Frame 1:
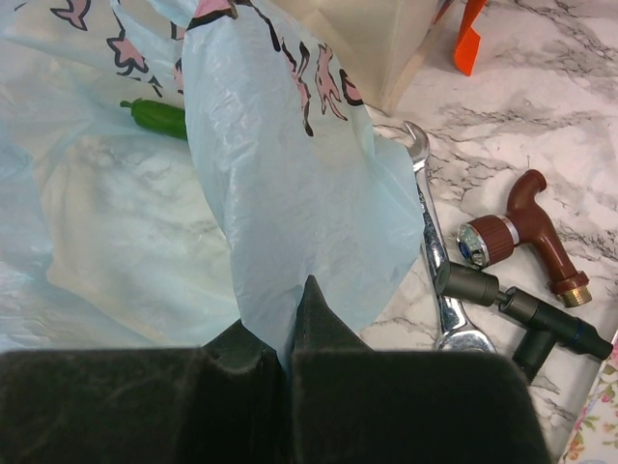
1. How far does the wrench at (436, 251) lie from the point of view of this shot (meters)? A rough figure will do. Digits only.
0.31
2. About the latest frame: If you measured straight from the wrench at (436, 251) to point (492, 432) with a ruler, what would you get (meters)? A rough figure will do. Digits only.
0.30
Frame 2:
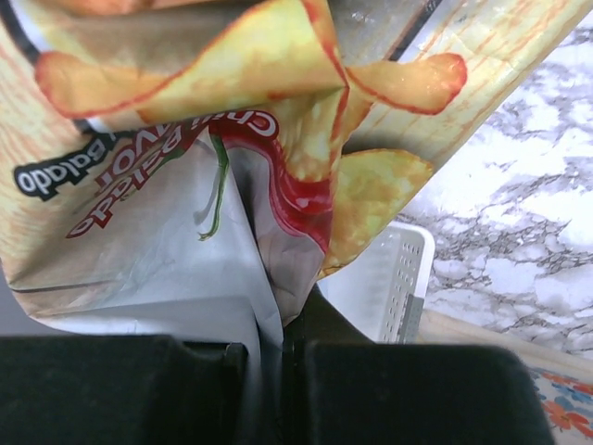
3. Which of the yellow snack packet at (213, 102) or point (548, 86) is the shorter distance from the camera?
yellow snack packet at (213, 102)
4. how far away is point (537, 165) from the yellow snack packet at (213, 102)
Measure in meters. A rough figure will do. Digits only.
0.45
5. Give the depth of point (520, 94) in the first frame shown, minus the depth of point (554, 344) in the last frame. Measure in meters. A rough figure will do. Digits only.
-0.09
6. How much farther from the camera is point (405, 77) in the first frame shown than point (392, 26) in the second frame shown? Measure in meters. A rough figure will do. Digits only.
0.27
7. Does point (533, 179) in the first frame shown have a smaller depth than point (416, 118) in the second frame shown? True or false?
false
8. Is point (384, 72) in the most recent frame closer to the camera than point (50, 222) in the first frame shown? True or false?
true
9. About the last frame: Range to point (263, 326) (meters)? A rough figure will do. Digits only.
0.08
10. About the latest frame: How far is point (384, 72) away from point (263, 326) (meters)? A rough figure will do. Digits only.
0.06
